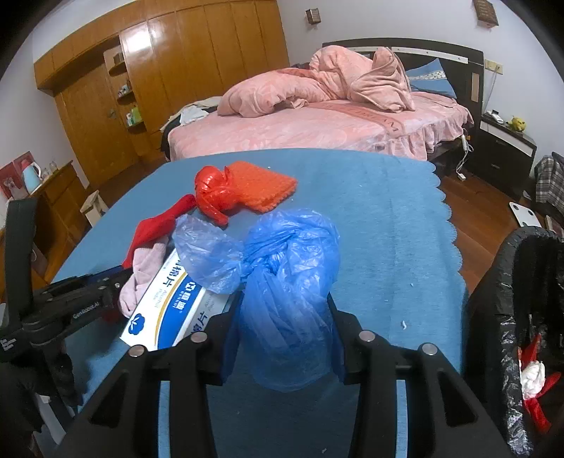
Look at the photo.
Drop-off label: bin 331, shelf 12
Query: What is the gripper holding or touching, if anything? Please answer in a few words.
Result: A knotted blue plastic bag
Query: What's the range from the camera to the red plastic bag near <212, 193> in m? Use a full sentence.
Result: The scene depth at the red plastic bag near <212, 193> is 0.220 m.
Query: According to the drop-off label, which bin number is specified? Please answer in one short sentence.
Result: The specified bin number is 331.
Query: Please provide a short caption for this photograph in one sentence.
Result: A robotic gripper works above a table of assorted items in a bedroom.
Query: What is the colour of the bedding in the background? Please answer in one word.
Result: Pink
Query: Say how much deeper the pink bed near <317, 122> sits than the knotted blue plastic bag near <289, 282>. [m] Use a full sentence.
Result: Depth-wise, the pink bed near <317, 122> exceeds the knotted blue plastic bag near <289, 282> by 0.561 m.
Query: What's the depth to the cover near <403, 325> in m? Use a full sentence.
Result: The cover near <403, 325> sits 0.126 m from the camera.
